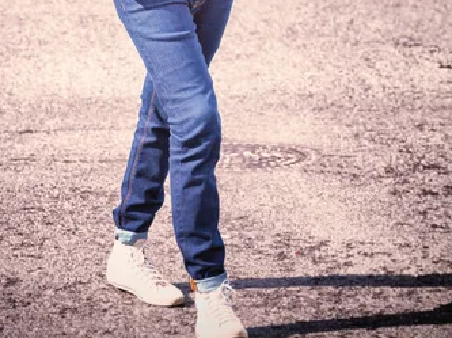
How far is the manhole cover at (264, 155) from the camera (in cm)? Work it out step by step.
Endpoints: (221, 155), (307, 158)
Physical size ≈ 36.9 cm
Size in pixels = √((307 − 221)² + (158 − 155)²) = 86 px
Focal length ≈ 1620 px
Depth = focal length × physical size / size in pixels = 1620 × 36.9 / 86 = 695.1 cm
